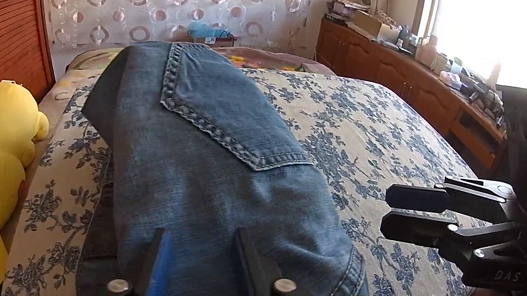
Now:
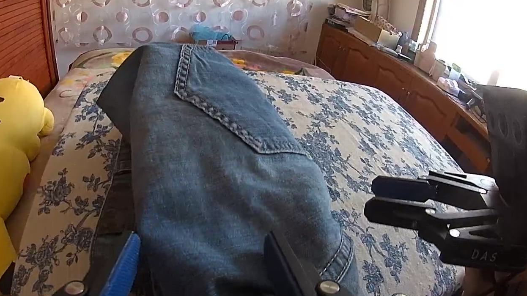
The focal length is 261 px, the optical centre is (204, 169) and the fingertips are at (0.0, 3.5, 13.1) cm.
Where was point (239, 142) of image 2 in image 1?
[232, 160]
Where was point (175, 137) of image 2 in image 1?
[160, 158]
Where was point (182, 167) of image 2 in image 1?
[168, 195]
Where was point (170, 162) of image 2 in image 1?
[155, 189]
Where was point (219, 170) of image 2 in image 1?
[208, 199]
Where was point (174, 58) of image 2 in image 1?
[161, 61]
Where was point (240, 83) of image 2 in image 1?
[237, 85]
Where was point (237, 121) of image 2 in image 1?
[231, 134]
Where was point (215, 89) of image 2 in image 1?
[207, 94]
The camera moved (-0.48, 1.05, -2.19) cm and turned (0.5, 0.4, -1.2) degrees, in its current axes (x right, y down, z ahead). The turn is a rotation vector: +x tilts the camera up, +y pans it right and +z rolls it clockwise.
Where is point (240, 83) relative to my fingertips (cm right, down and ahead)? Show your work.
Same point in image 1: (237, 85)
Lens distortion: small
Corrected for the turn = (237, 85) rotated by (-0.5, -0.4, 1.2) degrees = (237, 88)
Parallax in y = 88 − 83 = 5 px, too small to triangulate
Depth by eye ≈ 22.0 cm
Right of the camera ≈ 3.2 cm
Down from the camera ≈ -7.6 cm
Offset = (right, down, depth) − fingertips = (3.2, -7.6, 22.0) − (0.0, 3.5, 13.1) = (3.2, -11.1, 8.9) cm
Between the fingers? no
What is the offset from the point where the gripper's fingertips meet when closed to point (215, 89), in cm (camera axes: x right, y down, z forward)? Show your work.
Same point in image 1: (207, 94)
Lens distortion: small
Corrected for the turn = (207, 94) rotated by (-0.5, -0.4, 1.2) degrees = (207, 97)
Parallax in x = 207 − 215 = -8 px, too small to triangulate
Depth by eye ≈ 20.3 cm
Right of the camera ≈ 0.9 cm
Down from the camera ≈ -6.5 cm
Offset = (right, down, depth) − fingertips = (0.9, -6.5, 20.3) − (0.0, 3.5, 13.1) = (0.9, -10.0, 7.2) cm
Between the fingers? no
